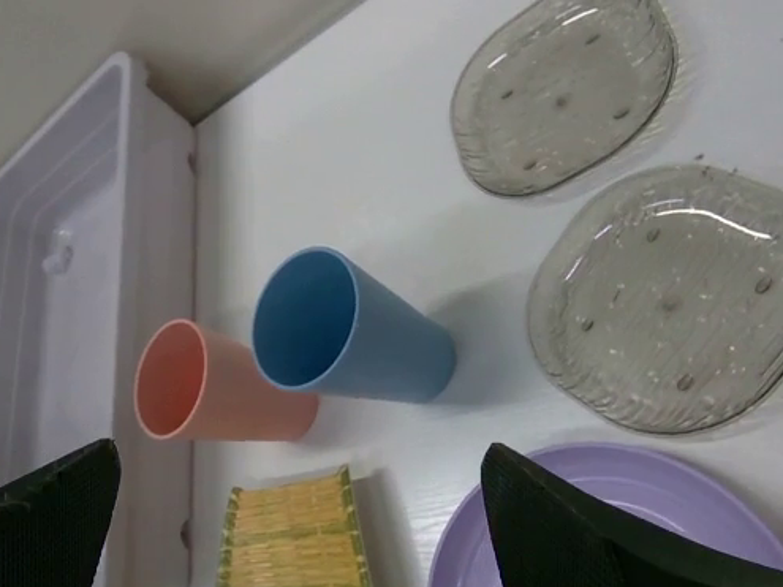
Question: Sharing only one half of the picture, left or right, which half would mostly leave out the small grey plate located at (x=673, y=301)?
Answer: Left.

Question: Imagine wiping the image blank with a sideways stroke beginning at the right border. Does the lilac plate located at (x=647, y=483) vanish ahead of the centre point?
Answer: Yes.

